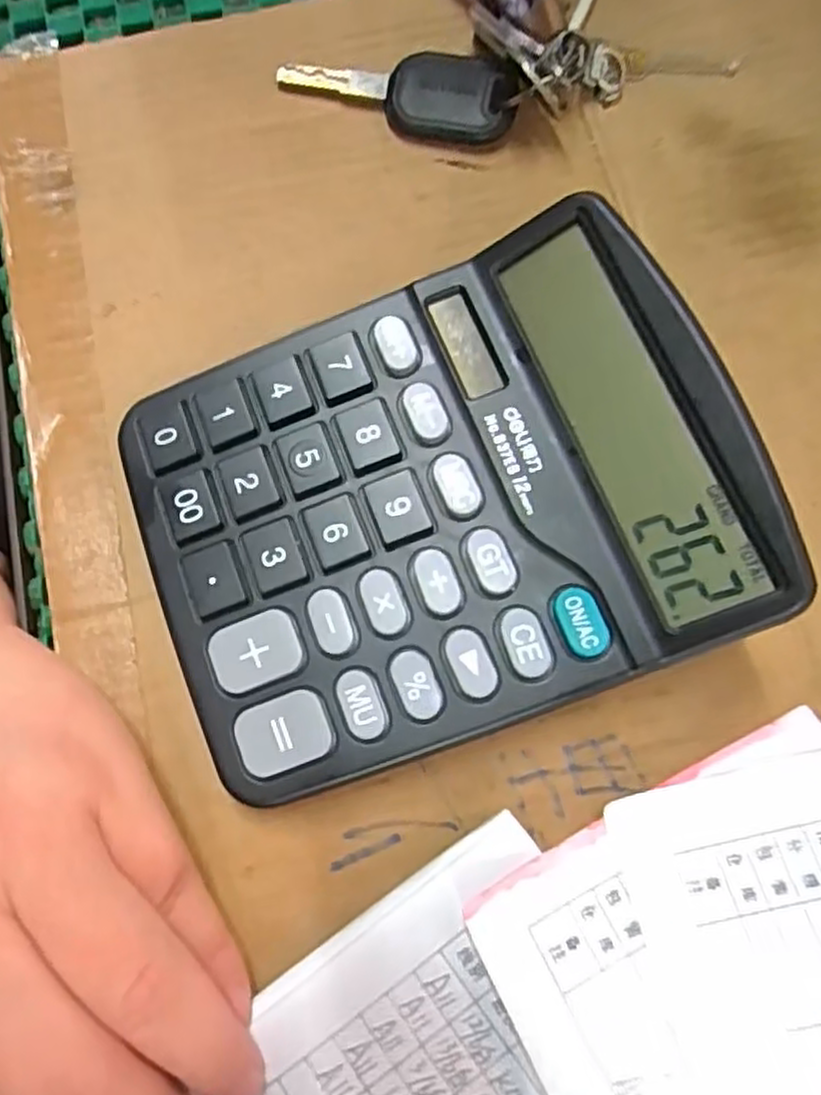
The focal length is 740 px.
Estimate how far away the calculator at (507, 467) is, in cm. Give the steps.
Endpoints: (161, 607), (736, 388)
Real size ~ 15.7 cm
Size in pixels = sqrt((736 - 161)**2 + (607 - 388)**2) = 615 px
Depth = focal length * real size / size in pixels = 740 * 15.7 / 615 = 18.9 cm
